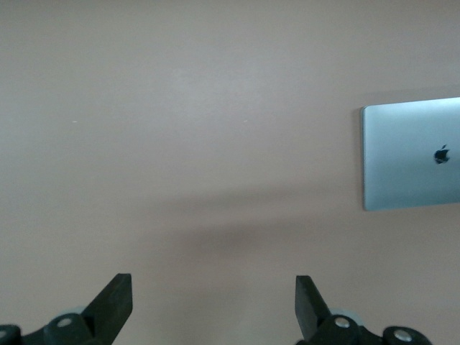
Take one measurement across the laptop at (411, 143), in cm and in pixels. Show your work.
Actual size ≈ 20.8 cm
Edge pixels: (410, 102), (413, 206)
Size in the image = sqrt((413 - 410)^2 + (206 - 102)^2) = 104 px
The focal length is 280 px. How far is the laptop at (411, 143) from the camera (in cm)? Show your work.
Depth = focal length * actual size / size in the image = 280 * 20.8 / 104 = 56.0 cm
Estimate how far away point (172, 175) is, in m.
0.551
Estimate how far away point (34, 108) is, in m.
0.529
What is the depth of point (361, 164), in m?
0.555
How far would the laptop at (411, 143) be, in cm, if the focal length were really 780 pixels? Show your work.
Depth = focal length * actual size / size in the image = 780 * 20.8 / 104 = 156.0 cm
